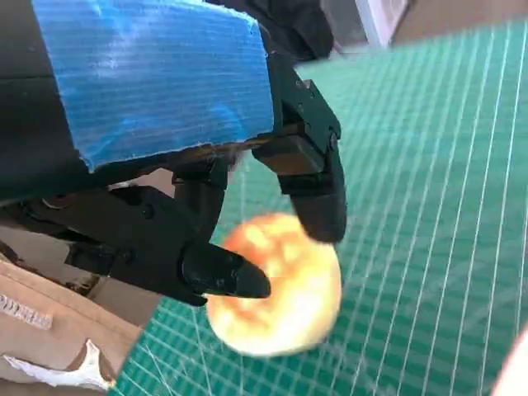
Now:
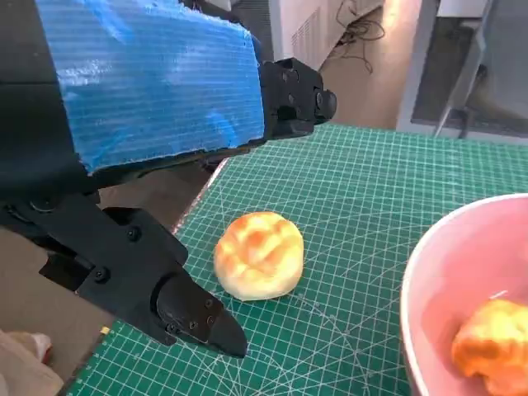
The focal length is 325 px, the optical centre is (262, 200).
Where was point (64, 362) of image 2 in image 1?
hidden
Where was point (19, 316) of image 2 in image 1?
hidden
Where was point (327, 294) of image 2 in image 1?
[382, 344]
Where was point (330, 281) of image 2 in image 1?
[389, 317]
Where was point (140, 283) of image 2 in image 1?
on the gripper
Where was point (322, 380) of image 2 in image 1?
out of view
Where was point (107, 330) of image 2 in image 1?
[114, 387]
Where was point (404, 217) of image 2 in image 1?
out of view
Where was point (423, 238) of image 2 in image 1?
out of view
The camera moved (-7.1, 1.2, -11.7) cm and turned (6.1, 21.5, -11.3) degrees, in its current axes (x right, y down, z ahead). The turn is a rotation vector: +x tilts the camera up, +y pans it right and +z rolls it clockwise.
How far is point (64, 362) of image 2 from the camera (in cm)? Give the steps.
Same point in image 1: hidden, so can't triangulate
Estimated depth: about 98.8 cm
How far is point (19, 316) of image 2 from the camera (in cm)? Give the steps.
Same point in image 1: hidden, so can't triangulate
Estimated depth: about 111.1 cm
